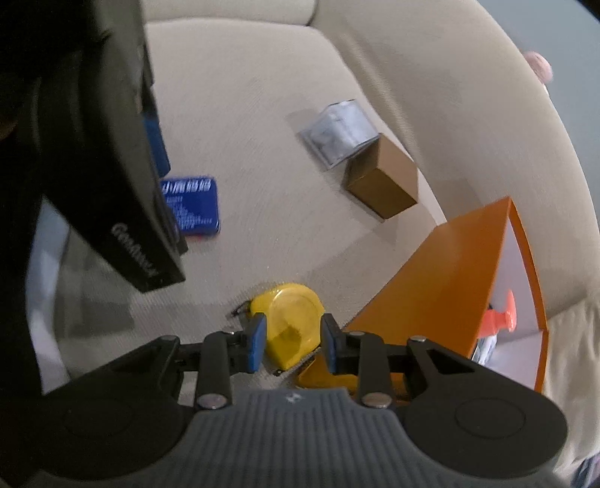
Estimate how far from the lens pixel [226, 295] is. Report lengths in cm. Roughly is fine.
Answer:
16 cm
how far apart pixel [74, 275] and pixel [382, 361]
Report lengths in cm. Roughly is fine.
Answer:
16 cm
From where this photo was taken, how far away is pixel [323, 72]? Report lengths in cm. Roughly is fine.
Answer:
32 cm
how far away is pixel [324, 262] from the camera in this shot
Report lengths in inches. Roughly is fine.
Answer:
9 in
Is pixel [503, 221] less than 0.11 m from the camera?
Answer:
no
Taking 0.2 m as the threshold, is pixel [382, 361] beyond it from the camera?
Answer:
no
